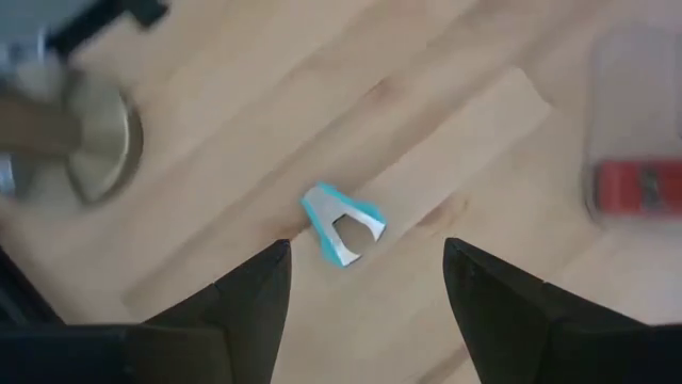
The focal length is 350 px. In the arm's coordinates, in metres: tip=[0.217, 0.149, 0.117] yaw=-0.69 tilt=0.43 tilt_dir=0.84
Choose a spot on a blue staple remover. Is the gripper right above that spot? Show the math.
Blue staple remover: pixel (329, 208)
Spot straight below the gripper: (349, 234)
Offset right in the image ≈ -0.013 m
Offset up in the image ≈ 0.018 m
Image right, in the arm's axes = (cos(yaw), sin(yaw)) = (cos(-0.69), sin(-0.69)) = (0.771, -0.637)
Image up, in the arm's axes = (-sin(yaw), cos(yaw)) = (0.637, 0.771)
Move = offset right · image right + offset up · image up = -0.013 · (0.771, -0.637) + 0.018 · (0.637, 0.771) = (0.001, 0.022) m
New position = tip + move = (0.217, 0.149) + (0.001, 0.022) = (0.218, 0.171) m
Distance to move = √(0.001² + 0.022²) = 0.022 m
Lined up (within 0.02 m)? 0.022 ≥ 0.02, so no
